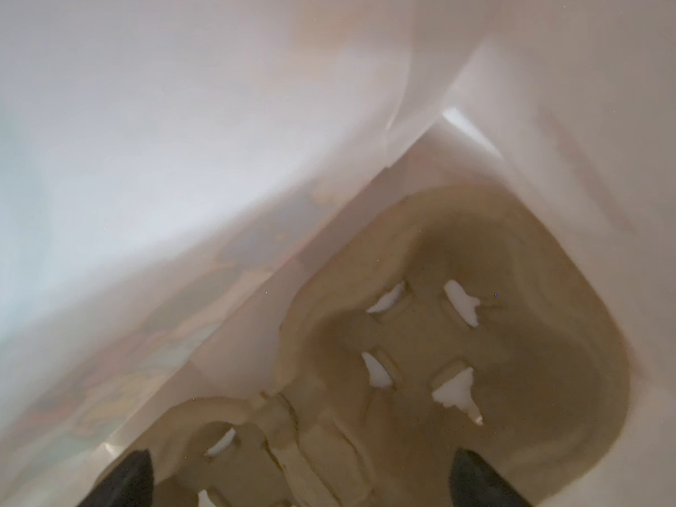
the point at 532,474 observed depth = 16.3 cm
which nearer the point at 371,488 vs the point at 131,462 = The point at 131,462
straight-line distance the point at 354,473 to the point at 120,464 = 8.9 cm
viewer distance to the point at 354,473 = 14.3 cm
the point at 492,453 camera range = 16.4 cm
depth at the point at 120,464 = 8.1 cm
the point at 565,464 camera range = 16.5 cm
